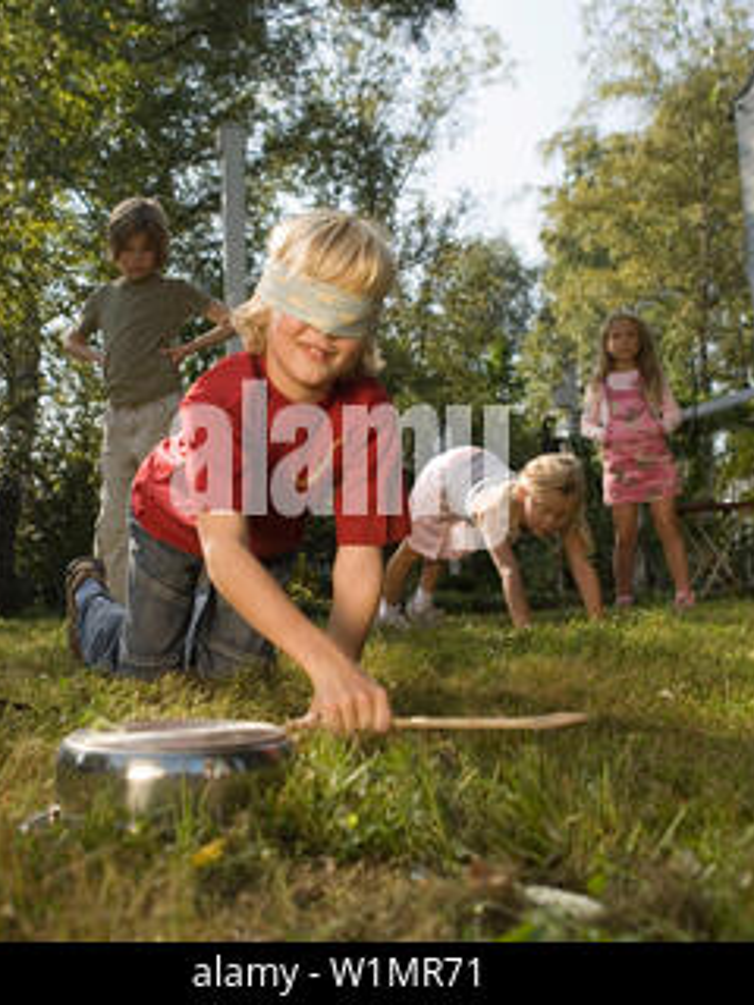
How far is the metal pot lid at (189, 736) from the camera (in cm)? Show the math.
Edges: (62, 741), (285, 729)
Actual size ≈ 33.1 cm
Size in pixels = √((285 − 62)² + (741 − 729)²) = 223 px
Focal length ≈ 1060 px
Depth = focal length × actual size / size in pixels = 1060 × 33.1 / 223 = 157.3 cm
